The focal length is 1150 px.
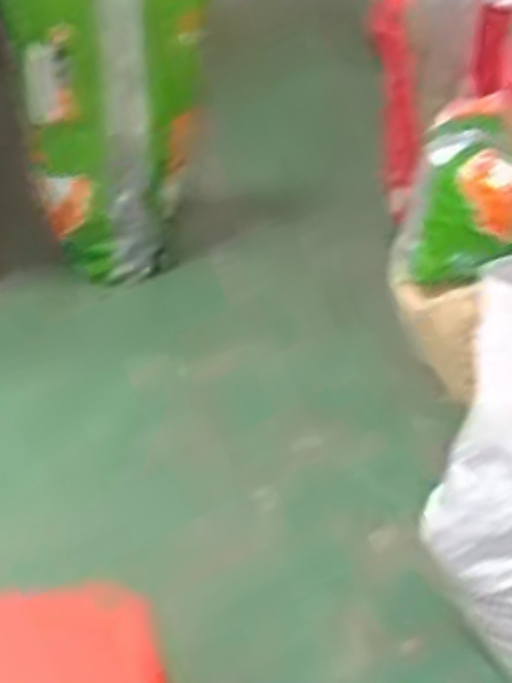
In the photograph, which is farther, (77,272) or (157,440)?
(77,272)

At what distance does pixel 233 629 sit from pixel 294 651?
8.9 centimetres

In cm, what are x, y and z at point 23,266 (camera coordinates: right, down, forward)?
(-49.2, -15.8, 243.3)

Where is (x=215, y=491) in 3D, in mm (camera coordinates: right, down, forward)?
(-66, 245, 1868)

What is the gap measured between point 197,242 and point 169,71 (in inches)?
17.04

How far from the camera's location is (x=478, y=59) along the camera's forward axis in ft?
7.452

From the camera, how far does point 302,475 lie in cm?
191.0

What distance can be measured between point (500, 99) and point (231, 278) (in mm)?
788

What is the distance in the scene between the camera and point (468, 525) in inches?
60.75

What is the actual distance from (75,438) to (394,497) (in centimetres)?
53.9

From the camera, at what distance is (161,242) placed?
91.61 inches

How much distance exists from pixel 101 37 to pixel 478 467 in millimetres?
1084

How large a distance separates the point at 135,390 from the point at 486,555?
0.659 meters

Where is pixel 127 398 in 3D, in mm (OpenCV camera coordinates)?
(-212, 95, 1890)

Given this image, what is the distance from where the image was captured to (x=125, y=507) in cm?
182.9

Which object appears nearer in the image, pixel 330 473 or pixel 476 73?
pixel 330 473

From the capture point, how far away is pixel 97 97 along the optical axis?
2.144m

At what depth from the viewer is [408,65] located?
2376 mm

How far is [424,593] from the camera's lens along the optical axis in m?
1.801

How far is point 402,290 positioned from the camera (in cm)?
209.7
